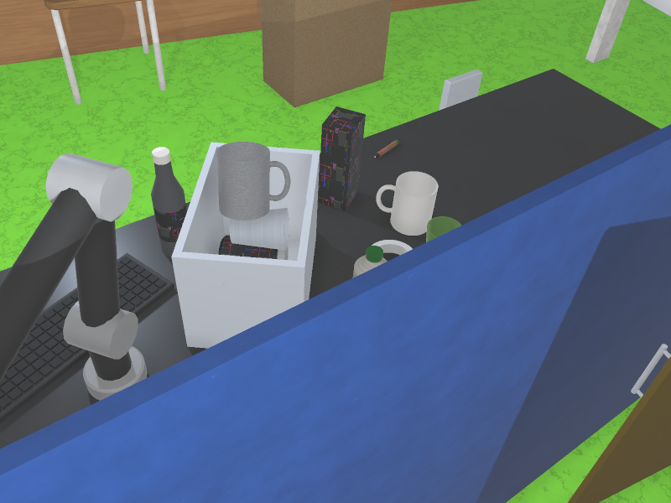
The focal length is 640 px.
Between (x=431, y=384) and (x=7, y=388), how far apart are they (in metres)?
0.67

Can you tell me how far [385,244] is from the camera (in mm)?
1283

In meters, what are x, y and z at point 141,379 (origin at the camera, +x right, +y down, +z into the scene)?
(-0.313, 0.206, 1.027)

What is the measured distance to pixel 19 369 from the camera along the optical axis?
3.393 ft

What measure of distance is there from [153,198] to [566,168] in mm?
976

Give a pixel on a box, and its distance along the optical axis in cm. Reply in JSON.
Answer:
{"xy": [340, 157], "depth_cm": 129.5}

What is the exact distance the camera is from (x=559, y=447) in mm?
1608

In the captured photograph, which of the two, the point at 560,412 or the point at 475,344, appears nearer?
the point at 475,344

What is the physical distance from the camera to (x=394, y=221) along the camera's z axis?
52.87 inches

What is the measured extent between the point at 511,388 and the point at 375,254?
315mm

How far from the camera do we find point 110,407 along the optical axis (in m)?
0.48

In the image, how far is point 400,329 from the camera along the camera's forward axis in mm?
665

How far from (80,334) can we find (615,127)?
1.43 m

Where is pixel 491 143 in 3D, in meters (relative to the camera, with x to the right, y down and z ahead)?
(0.394, -0.271, 1.603)

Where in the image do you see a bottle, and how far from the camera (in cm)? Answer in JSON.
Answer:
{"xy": [167, 201], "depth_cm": 116.1}

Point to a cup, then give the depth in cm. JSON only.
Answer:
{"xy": [262, 230], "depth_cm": 111.5}

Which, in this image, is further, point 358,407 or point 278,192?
point 278,192

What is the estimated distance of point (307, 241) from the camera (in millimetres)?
993

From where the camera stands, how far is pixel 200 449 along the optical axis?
0.57m

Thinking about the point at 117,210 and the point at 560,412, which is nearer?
the point at 117,210

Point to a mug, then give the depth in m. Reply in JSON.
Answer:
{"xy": [411, 207], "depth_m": 1.289}
